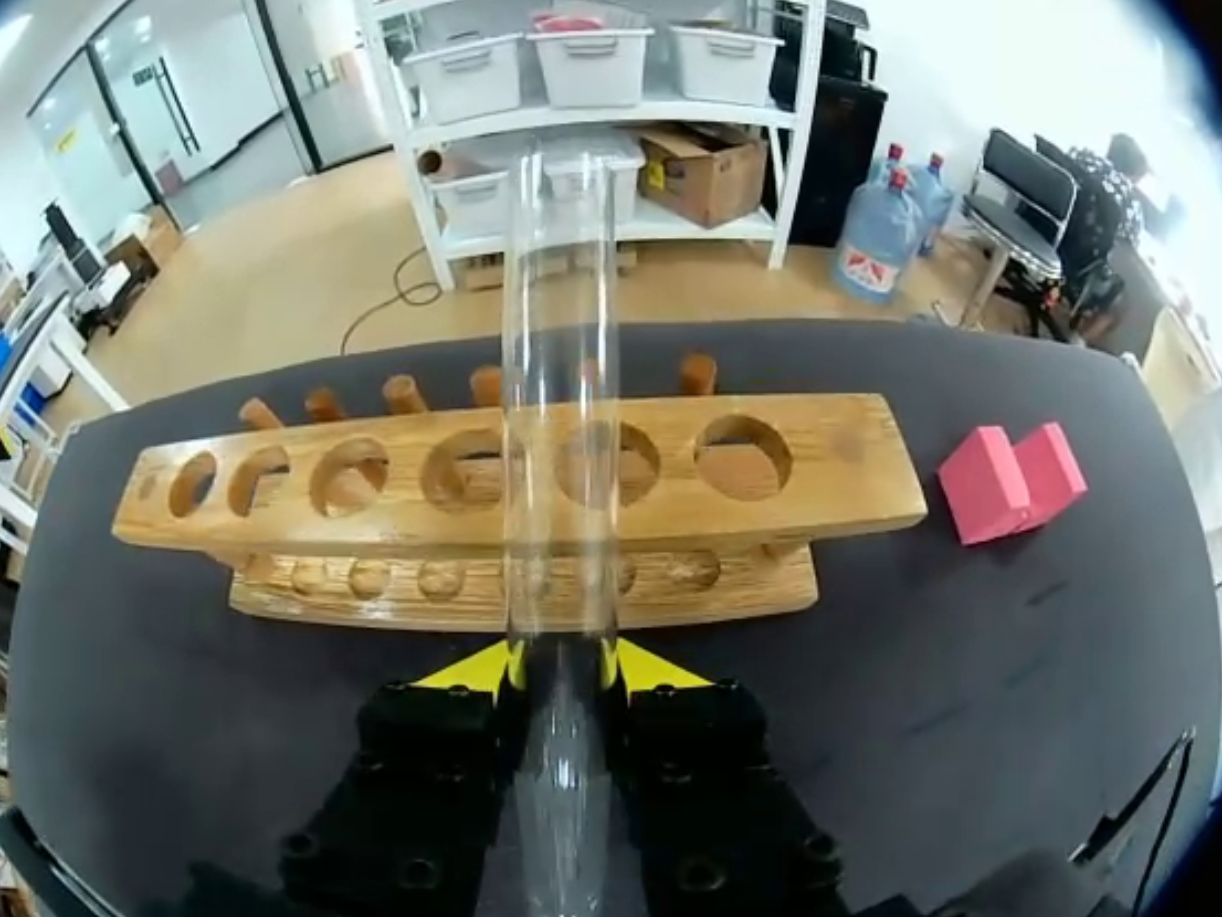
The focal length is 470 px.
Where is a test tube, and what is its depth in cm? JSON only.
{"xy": [557, 297], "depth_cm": 8.9}
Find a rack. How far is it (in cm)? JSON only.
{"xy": [646, 219], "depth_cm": 130.4}
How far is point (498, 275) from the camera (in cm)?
144.7
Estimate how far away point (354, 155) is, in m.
2.404
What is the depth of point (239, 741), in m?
0.139
